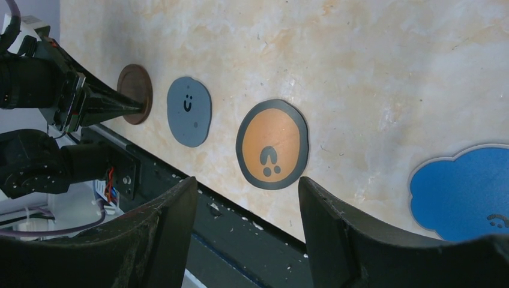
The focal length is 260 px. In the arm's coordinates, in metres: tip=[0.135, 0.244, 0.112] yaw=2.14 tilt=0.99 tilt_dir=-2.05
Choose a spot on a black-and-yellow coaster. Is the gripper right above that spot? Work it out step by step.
Black-and-yellow coaster: at (272, 145)
Where the gripper would land: (318, 164)
Offset right in the image ≈ -0.047 m
Offset up in the image ≈ 0.016 m
Image right, in the arm's axes = (cos(yaw), sin(yaw)) = (cos(2.14), sin(2.14)) = (-0.539, 0.842)
Image up, in the arm's axes = (-sin(yaw), cos(yaw)) = (-0.842, -0.539)
Move = offset right × image right + offset up × image up = -0.047 × (-0.539, 0.842) + 0.016 × (-0.842, -0.539) = (0.012, -0.048) m
New position = tip + move = (0.135, 0.244) + (0.012, -0.048) = (0.147, 0.196) m
Length of the move = √(0.012² + (-0.048)²) = 0.049 m
Lined up (within 0.02 m)? 0.049 ≥ 0.02, so no
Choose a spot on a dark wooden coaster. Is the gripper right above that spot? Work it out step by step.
Dark wooden coaster: at (135, 83)
Where the gripper would land: (318, 164)
Offset right in the image ≈ -0.281 m
Offset up in the image ≈ 0.098 m
Image right, in the arm's axes = (cos(yaw), sin(yaw)) = (cos(2.14), sin(2.14)) = (-0.539, 0.842)
Image up, in the arm's axes = (-sin(yaw), cos(yaw)) = (-0.842, -0.539)
Move = offset right × image right + offset up × image up = -0.281 × (-0.539, 0.842) + 0.098 × (-0.842, -0.539) = (0.069, -0.289) m
New position = tip + move = (0.135, 0.244) + (0.069, -0.289) = (0.204, -0.045) m
Length of the move = √(0.069² + (-0.289)²) = 0.297 m
Lined up (within 0.02 m)? 0.297 ≥ 0.02, so no
